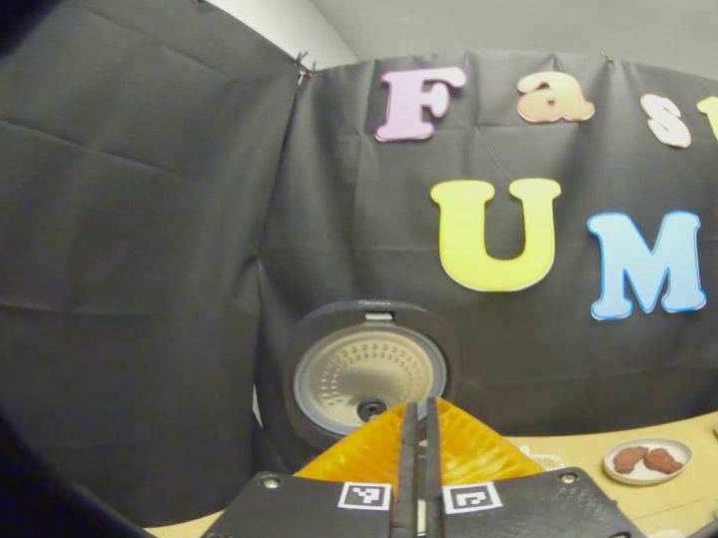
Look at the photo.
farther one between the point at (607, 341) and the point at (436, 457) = the point at (607, 341)
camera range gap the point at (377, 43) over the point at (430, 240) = 134.8 centimeters
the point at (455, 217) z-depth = 80.4 centimeters
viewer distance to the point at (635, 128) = 60.6 centimeters
